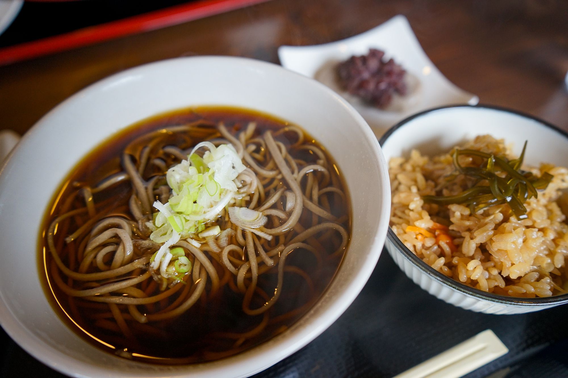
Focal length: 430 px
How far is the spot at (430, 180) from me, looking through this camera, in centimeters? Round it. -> ~20 centimeters
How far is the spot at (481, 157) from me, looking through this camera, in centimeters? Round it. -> ~19 centimeters
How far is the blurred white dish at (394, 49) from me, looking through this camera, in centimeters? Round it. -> ~29 centimeters
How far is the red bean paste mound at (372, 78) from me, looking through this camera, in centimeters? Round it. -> ~25 centimeters
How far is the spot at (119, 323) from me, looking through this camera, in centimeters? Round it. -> ~15 centimeters
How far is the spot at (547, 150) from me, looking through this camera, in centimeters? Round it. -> ~20 centimeters
